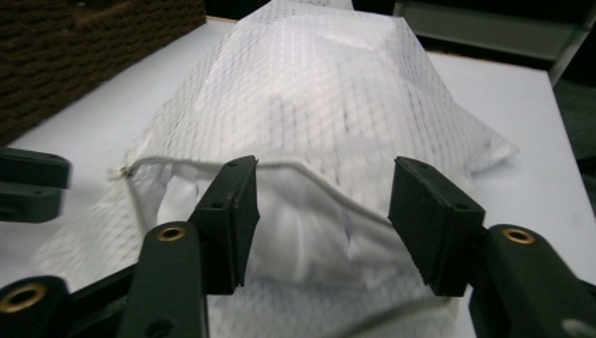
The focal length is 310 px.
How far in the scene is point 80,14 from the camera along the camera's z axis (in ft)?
1.042

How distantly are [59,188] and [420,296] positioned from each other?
0.234m

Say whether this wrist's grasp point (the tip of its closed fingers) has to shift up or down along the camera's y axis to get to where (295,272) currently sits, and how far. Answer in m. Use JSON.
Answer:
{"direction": "down", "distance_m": 0.051}

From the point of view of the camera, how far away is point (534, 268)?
0.187 feet

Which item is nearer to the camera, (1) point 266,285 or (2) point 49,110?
(1) point 266,285

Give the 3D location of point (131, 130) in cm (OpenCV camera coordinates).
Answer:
(-16.5, -3.8, 30.2)

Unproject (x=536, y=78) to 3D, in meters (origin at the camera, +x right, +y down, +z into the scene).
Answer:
(0.287, -0.109, 0.364)

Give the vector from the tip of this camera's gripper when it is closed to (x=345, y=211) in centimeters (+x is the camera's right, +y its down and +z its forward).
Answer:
(1.8, 1.8, 5.9)

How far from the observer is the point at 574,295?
0.168 feet

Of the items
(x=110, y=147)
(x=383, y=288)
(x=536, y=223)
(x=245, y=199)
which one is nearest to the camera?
(x=245, y=199)

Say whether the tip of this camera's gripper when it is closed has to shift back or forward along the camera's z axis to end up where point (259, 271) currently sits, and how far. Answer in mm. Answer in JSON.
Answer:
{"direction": "forward", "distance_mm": 60}

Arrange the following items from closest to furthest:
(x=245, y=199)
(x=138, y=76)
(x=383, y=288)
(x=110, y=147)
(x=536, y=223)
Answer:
(x=245, y=199), (x=383, y=288), (x=536, y=223), (x=110, y=147), (x=138, y=76)

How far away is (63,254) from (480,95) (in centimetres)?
40.7

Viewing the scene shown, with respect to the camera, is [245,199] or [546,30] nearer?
[245,199]

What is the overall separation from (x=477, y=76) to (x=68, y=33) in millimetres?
456

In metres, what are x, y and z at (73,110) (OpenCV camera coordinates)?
(-0.240, -0.062, 0.325)

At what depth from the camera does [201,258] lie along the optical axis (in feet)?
0.209

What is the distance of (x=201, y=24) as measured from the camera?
499mm

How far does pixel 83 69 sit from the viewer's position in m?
0.335

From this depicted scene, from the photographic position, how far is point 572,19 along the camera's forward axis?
1197 millimetres

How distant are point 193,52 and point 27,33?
182 millimetres

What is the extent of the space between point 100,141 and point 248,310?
0.224m

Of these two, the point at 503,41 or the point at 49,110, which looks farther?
the point at 503,41

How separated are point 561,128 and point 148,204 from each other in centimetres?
37.5

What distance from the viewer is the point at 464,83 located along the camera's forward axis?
0.352m

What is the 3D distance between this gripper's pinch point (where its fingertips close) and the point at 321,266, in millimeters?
74

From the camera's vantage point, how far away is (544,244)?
0.064m
